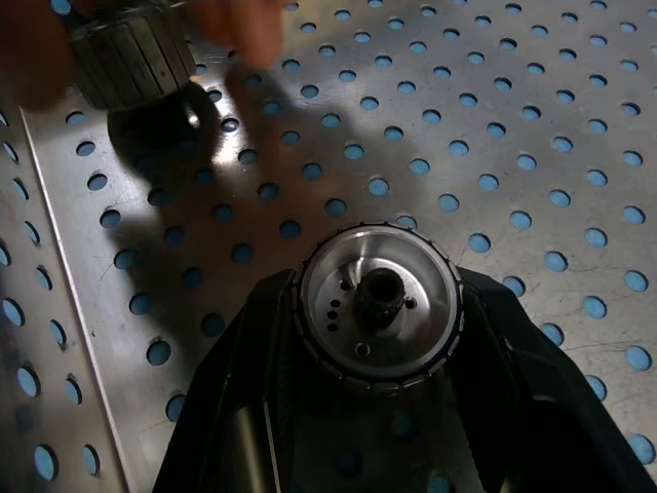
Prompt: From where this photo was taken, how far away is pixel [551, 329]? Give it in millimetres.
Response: ~106 mm.

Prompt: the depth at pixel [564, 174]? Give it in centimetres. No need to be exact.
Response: ~13 cm.

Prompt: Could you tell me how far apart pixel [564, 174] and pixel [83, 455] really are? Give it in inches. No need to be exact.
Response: ~6 in.

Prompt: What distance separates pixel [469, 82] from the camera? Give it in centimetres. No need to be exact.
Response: ~15 cm.

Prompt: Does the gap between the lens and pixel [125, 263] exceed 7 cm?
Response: Yes.

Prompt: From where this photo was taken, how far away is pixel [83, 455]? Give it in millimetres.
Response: ~95 mm.

